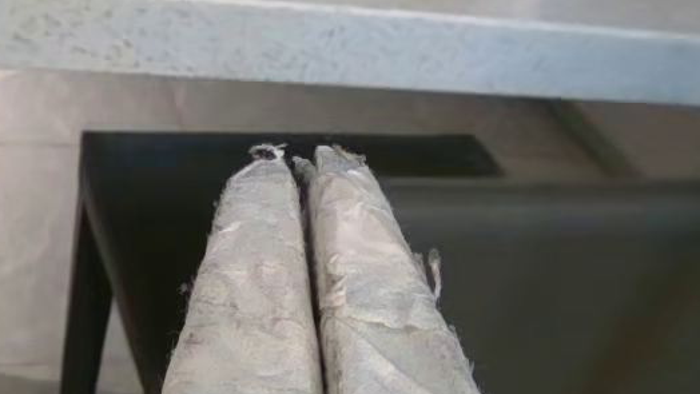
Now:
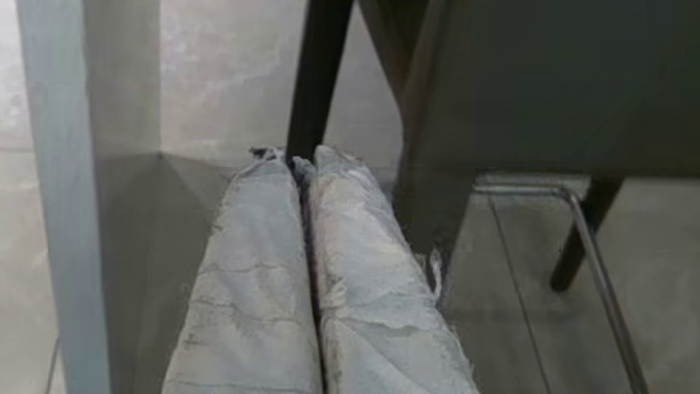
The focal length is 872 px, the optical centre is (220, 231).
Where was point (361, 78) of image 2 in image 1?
hidden
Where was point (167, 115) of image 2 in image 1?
out of view
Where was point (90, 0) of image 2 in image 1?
out of view
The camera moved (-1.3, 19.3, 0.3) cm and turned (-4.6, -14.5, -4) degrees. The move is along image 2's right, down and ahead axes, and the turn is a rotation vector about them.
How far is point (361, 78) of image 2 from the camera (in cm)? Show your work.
Same point in image 1: hidden, so can't triangulate
Depth by eye ≈ 156.7 cm
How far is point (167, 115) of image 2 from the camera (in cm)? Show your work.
Same point in image 1: out of view, so can't triangulate
Depth by eye ≈ 146.1 cm
